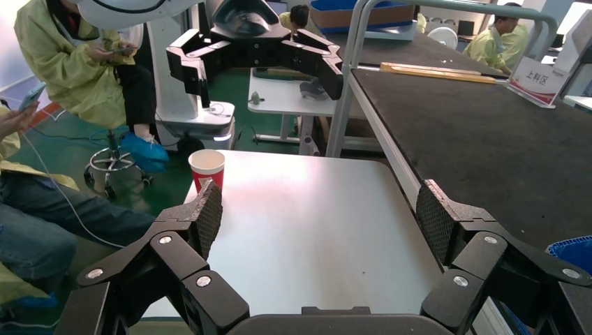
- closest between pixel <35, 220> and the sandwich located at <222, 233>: Not in the image.
